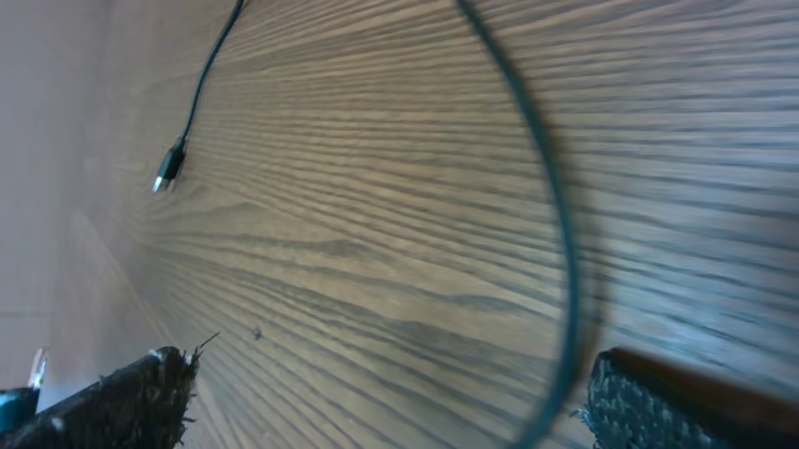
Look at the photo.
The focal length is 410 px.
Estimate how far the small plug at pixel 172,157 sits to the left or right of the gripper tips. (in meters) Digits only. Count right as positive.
-0.189

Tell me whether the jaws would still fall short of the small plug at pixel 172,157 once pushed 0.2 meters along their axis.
yes

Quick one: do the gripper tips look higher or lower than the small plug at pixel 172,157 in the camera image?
lower

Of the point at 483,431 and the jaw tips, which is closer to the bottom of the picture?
the point at 483,431

